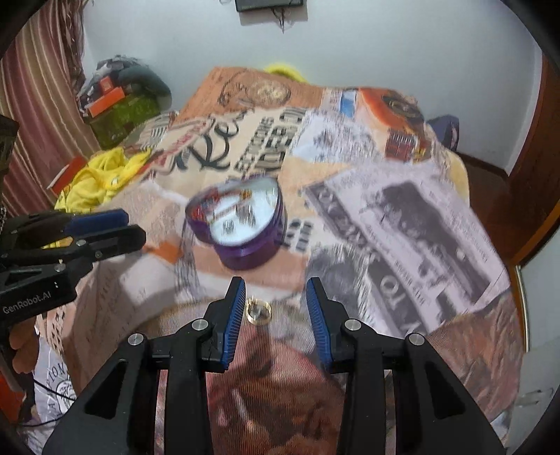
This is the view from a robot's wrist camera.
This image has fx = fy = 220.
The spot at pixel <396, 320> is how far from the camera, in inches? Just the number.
5.2
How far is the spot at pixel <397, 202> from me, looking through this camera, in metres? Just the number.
0.218
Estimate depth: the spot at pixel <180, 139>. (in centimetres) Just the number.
37.8
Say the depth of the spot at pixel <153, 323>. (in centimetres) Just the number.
14.0
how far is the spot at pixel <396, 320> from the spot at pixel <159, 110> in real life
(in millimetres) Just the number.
1983
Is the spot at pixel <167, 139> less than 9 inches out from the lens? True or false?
False
